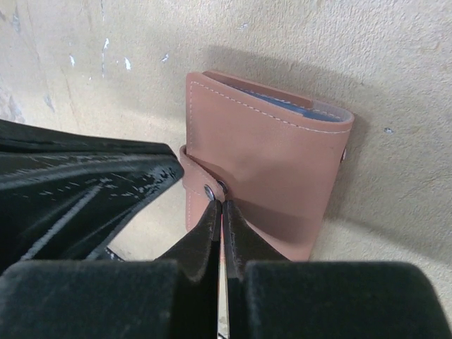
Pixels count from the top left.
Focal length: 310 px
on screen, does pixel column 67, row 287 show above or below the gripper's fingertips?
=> Below.
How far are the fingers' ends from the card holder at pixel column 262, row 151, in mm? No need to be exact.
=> 39 millimeters.
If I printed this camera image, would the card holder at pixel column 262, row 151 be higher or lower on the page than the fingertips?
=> Higher.
